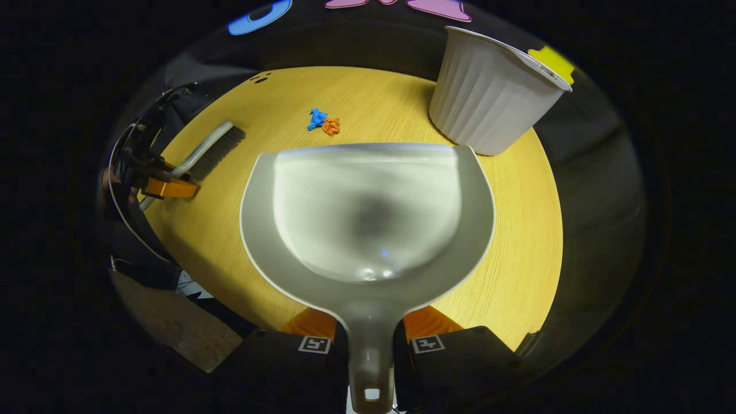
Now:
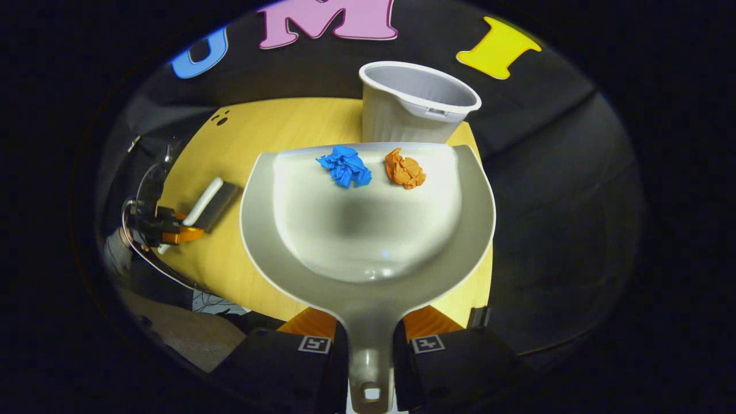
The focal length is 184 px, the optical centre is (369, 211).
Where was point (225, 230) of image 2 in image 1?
[220, 180]
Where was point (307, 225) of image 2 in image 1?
moved
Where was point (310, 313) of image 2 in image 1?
on the gripper
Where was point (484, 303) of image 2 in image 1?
[538, 328]
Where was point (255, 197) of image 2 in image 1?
moved
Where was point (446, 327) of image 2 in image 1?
on the gripper
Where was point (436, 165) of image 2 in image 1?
moved
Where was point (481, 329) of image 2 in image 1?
on the gripper
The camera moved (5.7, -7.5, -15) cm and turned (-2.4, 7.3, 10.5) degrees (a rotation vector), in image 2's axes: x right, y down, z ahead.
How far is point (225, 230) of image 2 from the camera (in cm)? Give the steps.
Same point in image 1: (220, 180)
Lens distortion: too large to triangulate
Estimated depth ≈ 35.9 cm
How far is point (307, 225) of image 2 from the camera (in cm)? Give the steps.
Same point in image 1: it moved, so can't triangulate
Estimated depth ≈ 15.8 cm
